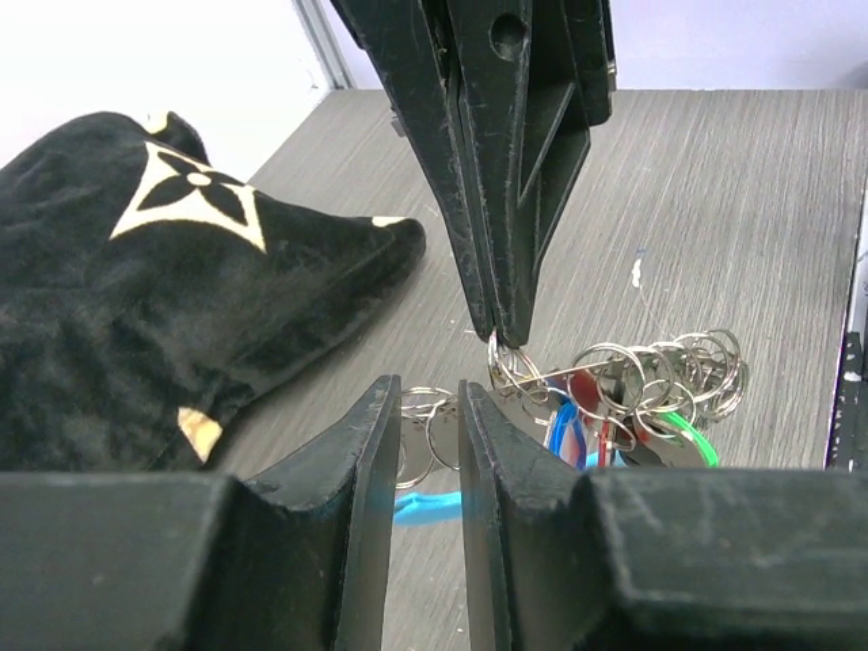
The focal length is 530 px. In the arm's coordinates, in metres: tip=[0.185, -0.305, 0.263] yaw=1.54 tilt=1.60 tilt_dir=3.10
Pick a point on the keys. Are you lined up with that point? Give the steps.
Keys: pixel (597, 407)
Where the gripper would land if lowered straight down: (547, 606)
Error right in the picture ≈ 0.046 m
Error up in the picture ≈ 0.004 m
Picture right, in the arm's axes = (cos(yaw), sin(yaw)) = (cos(1.54), sin(1.54)) = (0.031, 1.000)
Picture up, in the arm's axes = (-sin(yaw), cos(yaw)) = (-1.000, 0.031)
Move = error right · picture right + error up · picture up = 0.046 · (0.031, 1.000) + 0.004 · (-1.000, 0.031) = (-0.003, 0.046) m
Goal = tip + move = (0.185, -0.305) + (-0.003, 0.046) = (0.182, -0.259) m
Length of the move = √((-0.003)² + 0.046²) = 0.046 m
Lined up (within 0.02 m)? 0.046 ≥ 0.02, so no
